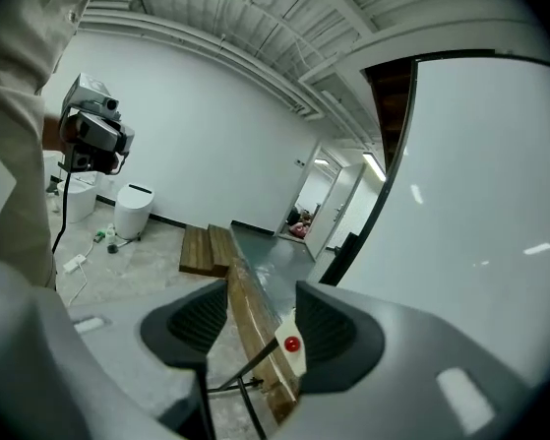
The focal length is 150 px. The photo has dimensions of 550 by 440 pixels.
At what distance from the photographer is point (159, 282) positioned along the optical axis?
1084mm

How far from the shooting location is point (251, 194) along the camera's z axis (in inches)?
93.75

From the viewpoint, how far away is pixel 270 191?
2.513 m

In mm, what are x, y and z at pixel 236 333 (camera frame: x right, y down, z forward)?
(-297, 948, 1062)

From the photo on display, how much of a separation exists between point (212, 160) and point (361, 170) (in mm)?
2490

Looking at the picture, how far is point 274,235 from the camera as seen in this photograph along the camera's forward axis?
2938 millimetres

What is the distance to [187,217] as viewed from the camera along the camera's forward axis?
2.069 metres

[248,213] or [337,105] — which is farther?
[248,213]

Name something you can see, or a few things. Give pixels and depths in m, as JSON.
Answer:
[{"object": "holder", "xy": [287, 332], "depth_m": 0.267}]

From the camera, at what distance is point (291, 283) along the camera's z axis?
1.664 metres

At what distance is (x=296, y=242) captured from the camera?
10.856 ft

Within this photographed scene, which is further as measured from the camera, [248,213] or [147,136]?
[248,213]

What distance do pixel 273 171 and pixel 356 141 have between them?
5.342ft

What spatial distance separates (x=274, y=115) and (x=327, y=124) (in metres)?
1.154

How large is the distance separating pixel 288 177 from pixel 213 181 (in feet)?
4.213

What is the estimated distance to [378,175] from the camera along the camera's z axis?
118.42 inches

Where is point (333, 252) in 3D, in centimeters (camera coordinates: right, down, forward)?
(153.2, 86.5, 382.5)
